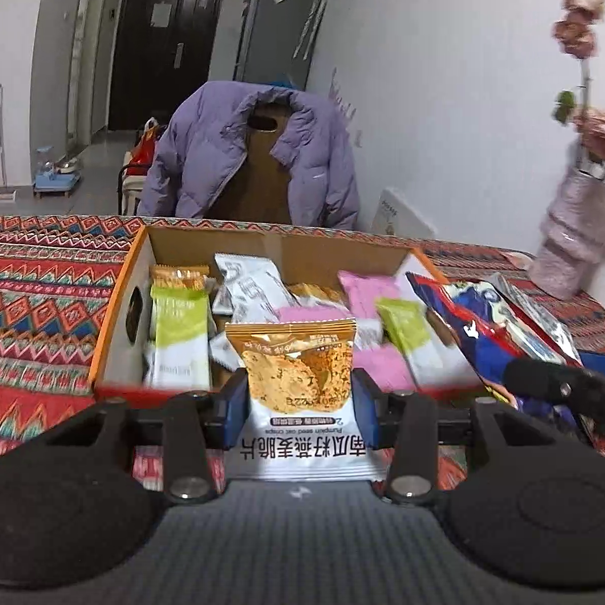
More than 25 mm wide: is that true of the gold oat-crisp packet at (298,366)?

yep

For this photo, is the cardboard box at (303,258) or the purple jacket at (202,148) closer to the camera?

cardboard box

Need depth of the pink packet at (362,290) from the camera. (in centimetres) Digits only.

43.4

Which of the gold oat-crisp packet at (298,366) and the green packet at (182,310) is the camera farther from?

green packet

